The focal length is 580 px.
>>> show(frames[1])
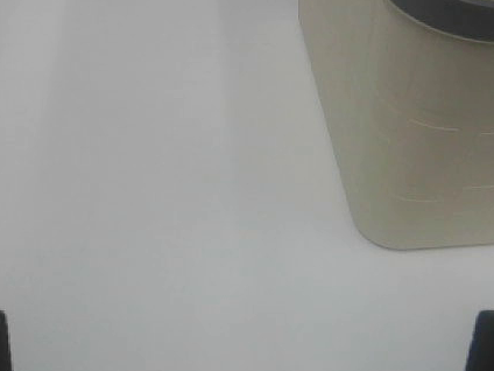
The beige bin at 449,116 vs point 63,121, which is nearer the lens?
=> beige bin at 449,116
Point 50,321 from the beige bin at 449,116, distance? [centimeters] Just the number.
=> 27.8
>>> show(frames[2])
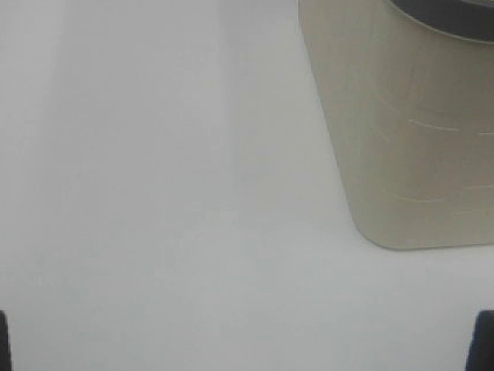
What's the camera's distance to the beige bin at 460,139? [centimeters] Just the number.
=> 32.4
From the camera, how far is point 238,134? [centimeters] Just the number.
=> 50.2
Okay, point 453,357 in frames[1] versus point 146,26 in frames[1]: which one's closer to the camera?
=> point 453,357 in frames[1]
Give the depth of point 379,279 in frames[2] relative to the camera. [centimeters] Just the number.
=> 40.9
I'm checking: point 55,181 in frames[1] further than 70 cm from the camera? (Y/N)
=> N
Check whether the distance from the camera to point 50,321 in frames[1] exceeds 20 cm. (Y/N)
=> Y
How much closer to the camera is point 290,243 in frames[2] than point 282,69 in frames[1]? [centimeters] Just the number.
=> 13.4
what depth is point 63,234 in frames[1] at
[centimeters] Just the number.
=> 43.1
